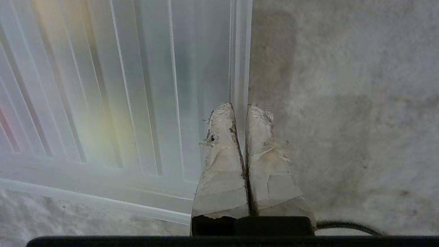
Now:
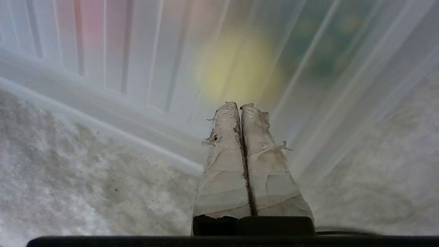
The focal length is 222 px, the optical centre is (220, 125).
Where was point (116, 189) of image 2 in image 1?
out of view
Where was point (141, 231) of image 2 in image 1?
out of view
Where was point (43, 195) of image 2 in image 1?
out of view
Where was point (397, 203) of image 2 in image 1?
[321, 184]
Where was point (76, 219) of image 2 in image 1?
out of view
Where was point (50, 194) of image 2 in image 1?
out of view
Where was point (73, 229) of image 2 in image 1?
out of view
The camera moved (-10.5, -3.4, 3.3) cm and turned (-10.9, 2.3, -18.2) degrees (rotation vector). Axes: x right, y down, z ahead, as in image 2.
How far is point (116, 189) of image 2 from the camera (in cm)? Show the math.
Same point in image 1: out of view, so can't triangulate
Depth ≈ 35.1 cm
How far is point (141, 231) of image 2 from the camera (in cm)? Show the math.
Same point in image 1: out of view, so can't triangulate
Depth ≈ 39.3 cm
